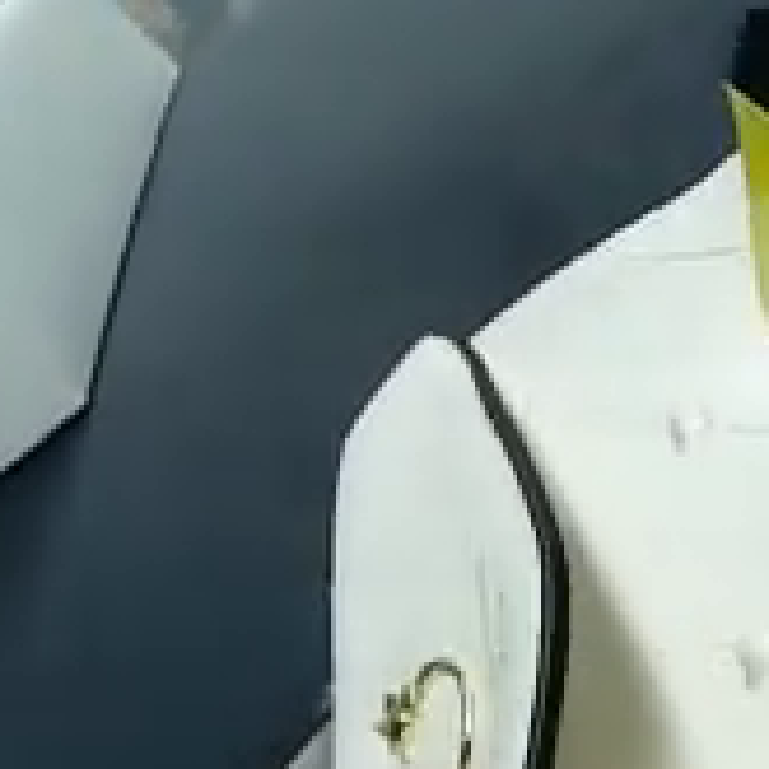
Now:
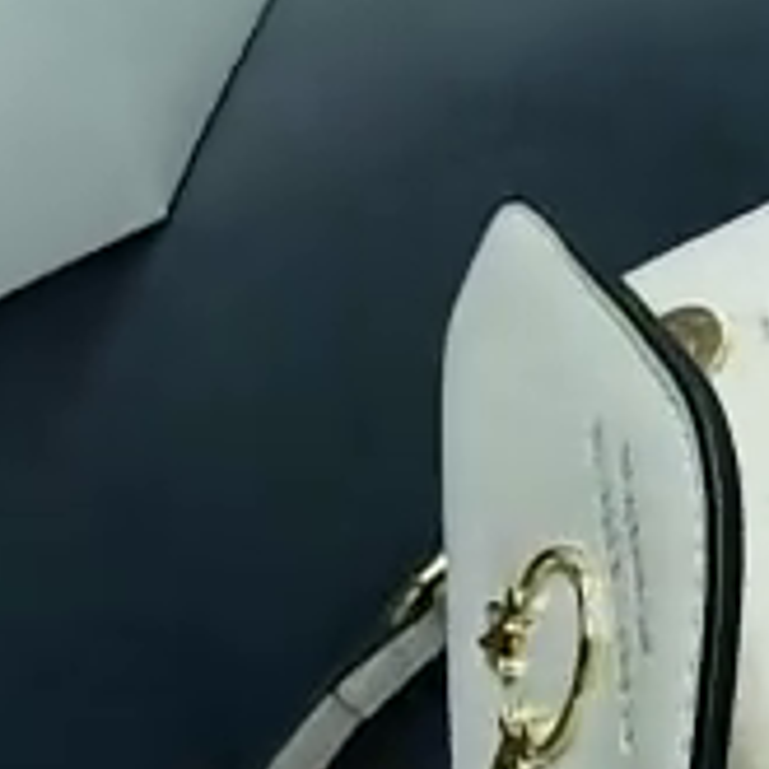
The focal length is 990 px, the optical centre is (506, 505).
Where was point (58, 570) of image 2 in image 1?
[50, 744]
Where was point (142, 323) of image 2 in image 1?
[85, 502]
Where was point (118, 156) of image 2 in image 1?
[34, 349]
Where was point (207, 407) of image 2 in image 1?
[146, 573]
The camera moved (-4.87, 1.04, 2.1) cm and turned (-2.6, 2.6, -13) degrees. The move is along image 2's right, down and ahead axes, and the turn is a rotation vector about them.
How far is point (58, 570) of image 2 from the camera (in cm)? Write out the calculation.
Match in image 1: (50, 744)
Lens distortion: too large to triangulate
Estimated depth ~ 30.3 cm
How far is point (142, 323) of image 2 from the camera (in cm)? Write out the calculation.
Match in image 1: (85, 502)
Lens distortion: too large to triangulate
Estimated depth ~ 37.3 cm
